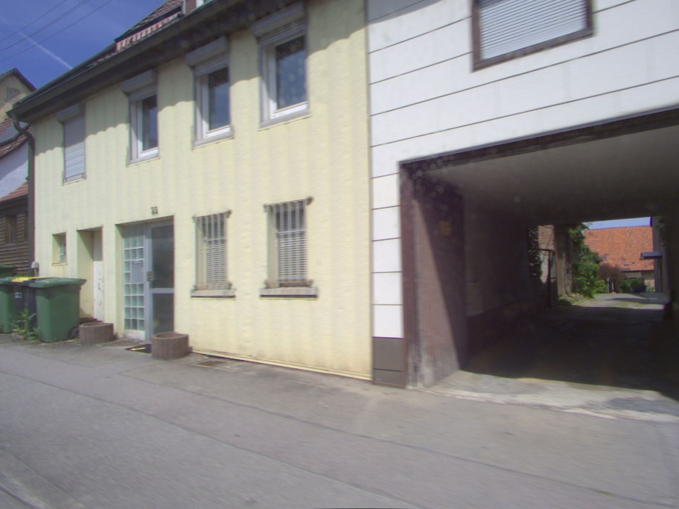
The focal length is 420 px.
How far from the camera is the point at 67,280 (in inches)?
301

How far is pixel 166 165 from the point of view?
6.94 m

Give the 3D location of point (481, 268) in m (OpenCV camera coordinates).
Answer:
(2.40, 0.22, 6.89)

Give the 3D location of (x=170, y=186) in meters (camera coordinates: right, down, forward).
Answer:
(-2.70, -1.05, 6.86)

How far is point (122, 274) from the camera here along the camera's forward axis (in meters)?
7.72

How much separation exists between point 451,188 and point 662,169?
2508 mm

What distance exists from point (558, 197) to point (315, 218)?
404 centimetres

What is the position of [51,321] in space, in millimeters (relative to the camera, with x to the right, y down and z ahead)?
(-4970, 1117, 7487)

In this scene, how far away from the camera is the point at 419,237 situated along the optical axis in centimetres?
460

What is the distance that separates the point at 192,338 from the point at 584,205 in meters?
7.04

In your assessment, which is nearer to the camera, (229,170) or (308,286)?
(308,286)

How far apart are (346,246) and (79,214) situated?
6.33 metres

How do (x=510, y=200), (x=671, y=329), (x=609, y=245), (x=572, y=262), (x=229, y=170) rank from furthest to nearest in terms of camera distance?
(x=609, y=245) → (x=572, y=262) → (x=671, y=329) → (x=510, y=200) → (x=229, y=170)

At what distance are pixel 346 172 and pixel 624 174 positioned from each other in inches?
140

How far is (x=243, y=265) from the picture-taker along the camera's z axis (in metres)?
5.93

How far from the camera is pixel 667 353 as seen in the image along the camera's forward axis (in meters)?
5.95

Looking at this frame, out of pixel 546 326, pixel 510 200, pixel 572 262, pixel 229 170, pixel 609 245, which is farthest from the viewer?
pixel 609 245

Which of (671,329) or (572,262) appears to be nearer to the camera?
(671,329)

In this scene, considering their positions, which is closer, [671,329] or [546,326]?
[671,329]

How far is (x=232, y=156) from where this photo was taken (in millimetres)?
6150

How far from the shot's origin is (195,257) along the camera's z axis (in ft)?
21.4

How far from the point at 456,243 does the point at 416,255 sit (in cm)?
109

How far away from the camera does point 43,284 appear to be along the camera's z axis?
734 cm
